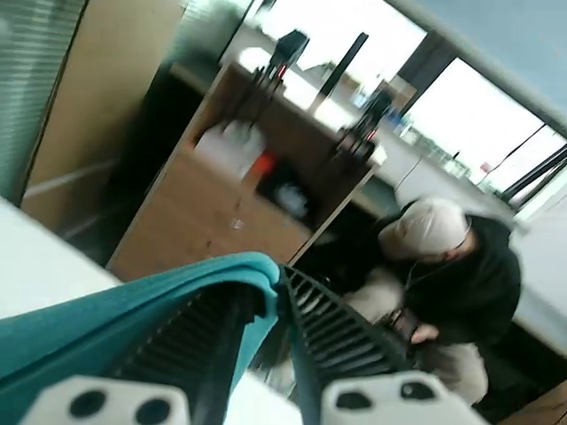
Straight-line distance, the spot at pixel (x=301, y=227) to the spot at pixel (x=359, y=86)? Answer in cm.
128cm.
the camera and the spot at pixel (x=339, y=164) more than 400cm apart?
No.
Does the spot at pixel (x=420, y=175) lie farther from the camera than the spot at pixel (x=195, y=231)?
Yes.
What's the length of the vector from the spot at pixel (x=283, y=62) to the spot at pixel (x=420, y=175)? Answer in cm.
131cm.
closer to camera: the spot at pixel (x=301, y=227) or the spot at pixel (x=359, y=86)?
The spot at pixel (x=301, y=227).
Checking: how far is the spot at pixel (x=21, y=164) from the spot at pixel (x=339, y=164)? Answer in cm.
110cm.
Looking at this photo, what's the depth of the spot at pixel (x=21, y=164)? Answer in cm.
130cm.
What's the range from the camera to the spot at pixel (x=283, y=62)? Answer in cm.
149cm.
